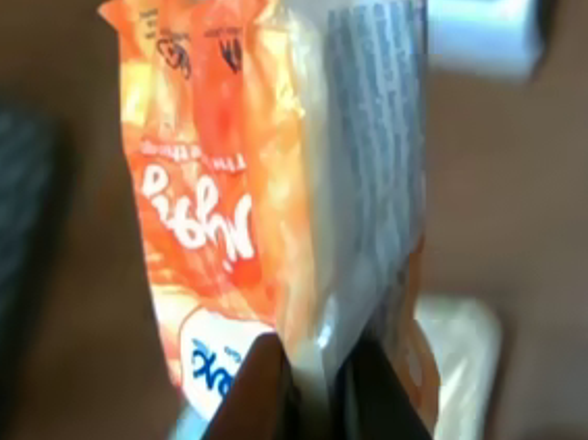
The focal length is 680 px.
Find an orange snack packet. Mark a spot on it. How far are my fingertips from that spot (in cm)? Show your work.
Where the fingertips would meet: at (335, 373), depth: about 9.5 cm
Orange snack packet: at (271, 52), depth: about 7.9 cm
Forward = object depth - fingertip depth = 7.9 - 9.5 = -1.6 cm
Right of the fingertips: about -0.8 cm
Down from the fingertips: about -4.3 cm
Straight-line distance = sqrt(forward^2 + right^2 + down^2) = sqrt((-1.6)^2 + (-0.8)^2 + (-4.3)^2) = 4.7 cm
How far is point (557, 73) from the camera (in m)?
0.413
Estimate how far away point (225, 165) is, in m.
0.096
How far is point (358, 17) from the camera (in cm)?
8.6
